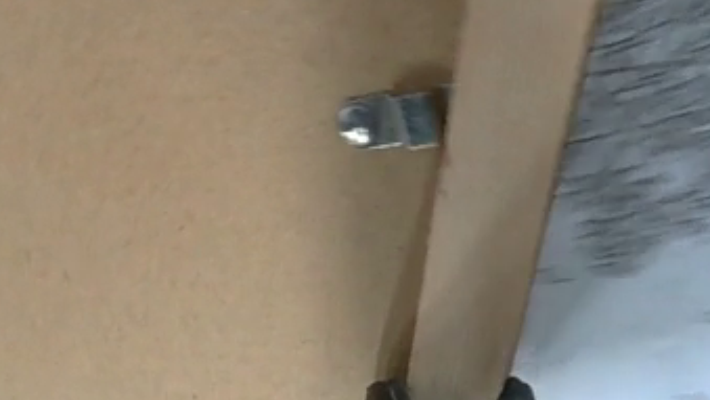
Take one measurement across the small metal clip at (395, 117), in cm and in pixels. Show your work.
Physical span: about 1.5 cm
Opposite edges: (338, 117), (442, 117)
Span in pixels = 442 - 338 = 104 px
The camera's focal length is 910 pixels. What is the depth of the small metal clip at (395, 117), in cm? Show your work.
Distance = focal length * physical span / span in pixels = 910 * 1.5 / 104 = 13.1 cm
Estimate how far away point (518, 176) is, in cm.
12.5
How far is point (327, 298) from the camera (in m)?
0.147
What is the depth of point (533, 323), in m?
0.151
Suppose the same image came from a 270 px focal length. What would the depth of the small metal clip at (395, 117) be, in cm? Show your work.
Distance = focal length * physical span / span in pixels = 270 * 1.5 / 104 = 3.9 cm
